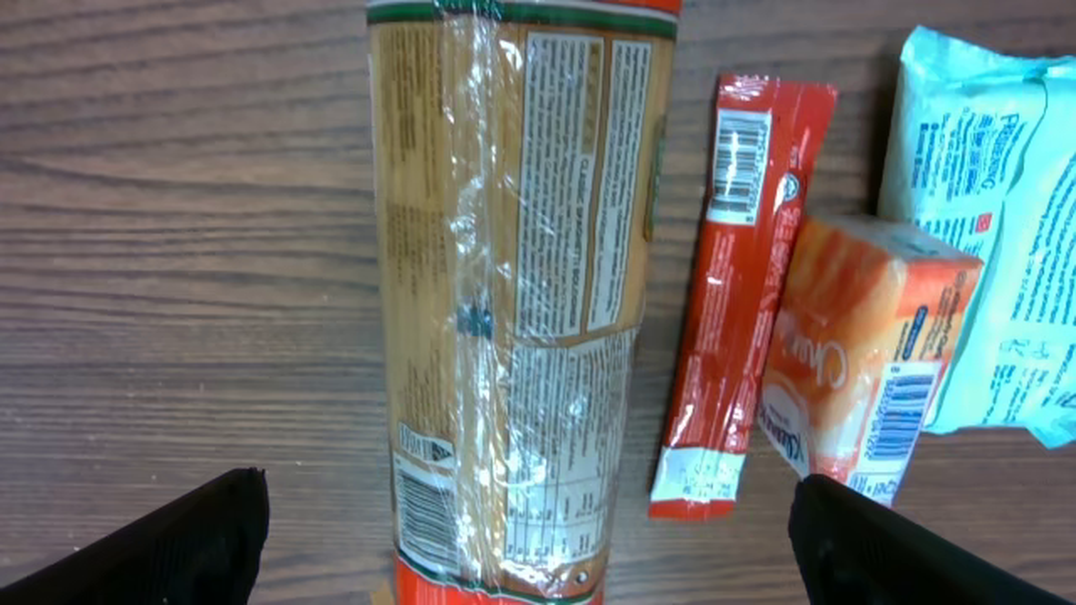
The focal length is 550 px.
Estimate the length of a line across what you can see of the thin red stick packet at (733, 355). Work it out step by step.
Real size ~ 15.5 cm
Opposite edges: (707, 519), (779, 81)
Size in pixels = sqrt((779 - 707)**2 + (519 - 81)**2) = 444 px
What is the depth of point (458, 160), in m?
0.133
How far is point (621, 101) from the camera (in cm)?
13.1
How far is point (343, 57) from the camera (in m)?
0.160
